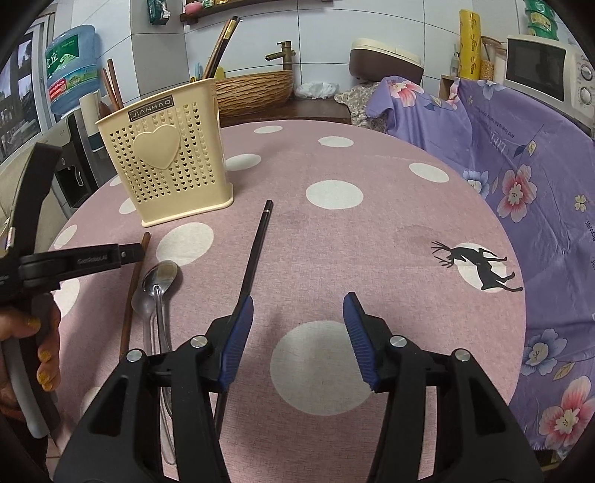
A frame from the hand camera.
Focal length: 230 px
> How far into the scene is the spot at (328, 200), counting from the camera? (Unit: inches) Answer in JSON.
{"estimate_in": 10.5}
> If I drew a straight line from the spot at (280, 288) to the spot at (462, 120), how long would it be? (Unit: inches) Answer in JSON.
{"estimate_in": 30.8}
> If you measured straight from the spot at (438, 188) to the spot at (388, 281) with a ruler, what would you get? (Unit: inches) Answer in JSON.
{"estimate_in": 7.8}
> Give me the direct distance from the spot at (328, 200) to the spot at (438, 95). (Unit: inches) Answer in JSON.
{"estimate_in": 42.8}
> So how far away from us is the spot at (438, 95) in this picture? (Unit: inches) Answer in JSON.
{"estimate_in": 31.7}
> From this vantage point, how far off is the spot at (206, 311)? (Unit: inches) Answer in JSON.
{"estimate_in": 6.5}
> How big is the depth gap between the spot at (438, 188) and the spot at (280, 288)? (Unit: inches) Answer in JSON.
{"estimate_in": 4.0}
